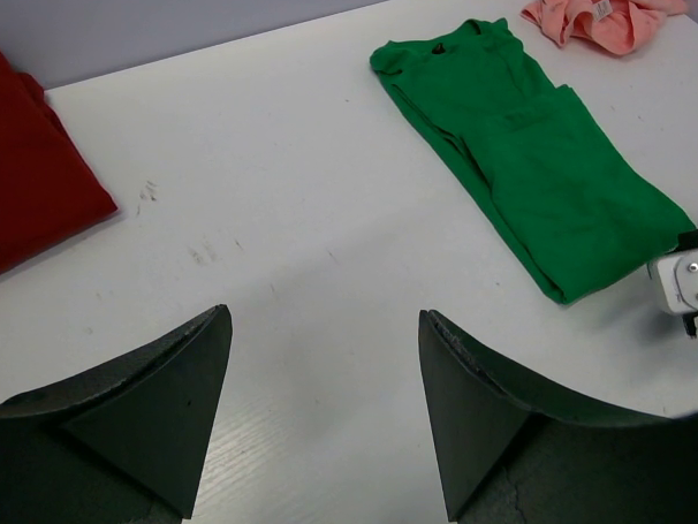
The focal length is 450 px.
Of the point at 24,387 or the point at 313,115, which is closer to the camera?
the point at 24,387

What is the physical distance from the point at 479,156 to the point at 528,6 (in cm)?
31.1

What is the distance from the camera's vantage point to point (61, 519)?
0.064 m

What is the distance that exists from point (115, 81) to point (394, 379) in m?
0.431

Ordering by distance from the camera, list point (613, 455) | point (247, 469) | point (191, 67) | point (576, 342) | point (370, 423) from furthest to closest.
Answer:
point (191, 67), point (576, 342), point (370, 423), point (247, 469), point (613, 455)

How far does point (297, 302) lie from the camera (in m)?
0.399

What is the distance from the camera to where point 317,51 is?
555 millimetres

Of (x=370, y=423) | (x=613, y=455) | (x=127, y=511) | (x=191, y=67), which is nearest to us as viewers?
(x=613, y=455)

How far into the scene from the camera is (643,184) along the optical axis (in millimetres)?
506

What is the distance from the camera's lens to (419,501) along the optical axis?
338 mm

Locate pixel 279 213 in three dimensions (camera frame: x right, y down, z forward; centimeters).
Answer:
(-6.8, -4.7, 43.9)

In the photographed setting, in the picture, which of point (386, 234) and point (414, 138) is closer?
point (386, 234)

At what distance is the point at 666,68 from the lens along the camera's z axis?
64.4cm

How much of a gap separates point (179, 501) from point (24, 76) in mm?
497

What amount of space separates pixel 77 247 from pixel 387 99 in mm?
366

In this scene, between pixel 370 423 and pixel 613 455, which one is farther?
pixel 370 423

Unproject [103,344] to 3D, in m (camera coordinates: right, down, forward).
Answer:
(-0.199, 0.067, 0.358)

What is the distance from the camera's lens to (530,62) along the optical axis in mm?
577

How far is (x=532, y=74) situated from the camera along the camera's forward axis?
57.0cm

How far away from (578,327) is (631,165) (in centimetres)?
24.2

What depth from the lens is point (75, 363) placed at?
1.142ft

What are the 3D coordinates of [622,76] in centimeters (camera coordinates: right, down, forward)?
(37.6, -25.5, 62.1)

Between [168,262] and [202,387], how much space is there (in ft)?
1.010
